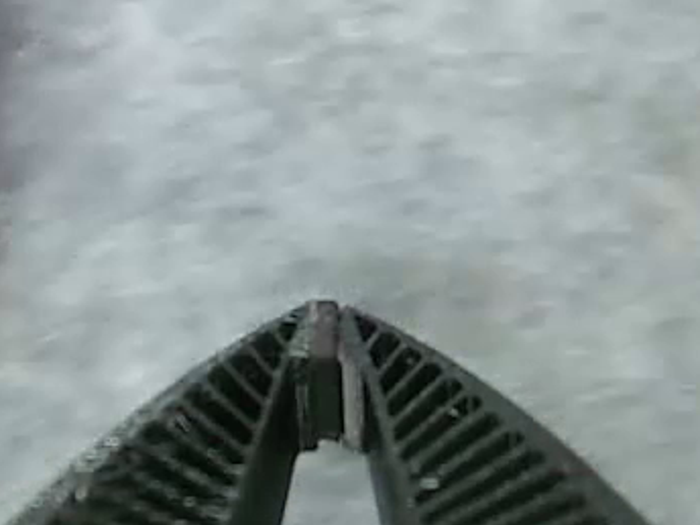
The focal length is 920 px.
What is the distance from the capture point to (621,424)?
0.515 ft

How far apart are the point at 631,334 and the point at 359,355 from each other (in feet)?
0.19

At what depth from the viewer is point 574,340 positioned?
156 millimetres

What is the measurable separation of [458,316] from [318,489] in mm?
37

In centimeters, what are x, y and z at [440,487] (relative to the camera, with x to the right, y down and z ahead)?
(0.9, 2.3, 9.6)

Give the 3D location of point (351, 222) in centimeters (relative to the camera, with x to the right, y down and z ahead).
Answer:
(0.0, -0.7, 15.5)

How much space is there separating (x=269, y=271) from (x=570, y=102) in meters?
0.06

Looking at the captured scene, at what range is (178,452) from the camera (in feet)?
0.34

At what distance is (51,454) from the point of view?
0.16m

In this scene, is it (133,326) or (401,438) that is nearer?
(401,438)

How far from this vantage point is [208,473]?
102 mm

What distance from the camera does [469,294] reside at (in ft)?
0.51

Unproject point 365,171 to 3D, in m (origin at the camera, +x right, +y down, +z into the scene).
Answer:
(0.003, -0.015, 0.153)

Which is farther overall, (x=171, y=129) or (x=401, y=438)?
(x=171, y=129)

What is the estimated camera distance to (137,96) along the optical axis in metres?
0.15

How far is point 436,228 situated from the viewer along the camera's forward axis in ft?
0.51

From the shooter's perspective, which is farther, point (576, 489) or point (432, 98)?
point (432, 98)

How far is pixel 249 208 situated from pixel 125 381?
0.04 metres

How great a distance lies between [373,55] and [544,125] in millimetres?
31

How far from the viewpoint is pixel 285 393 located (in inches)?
4.62
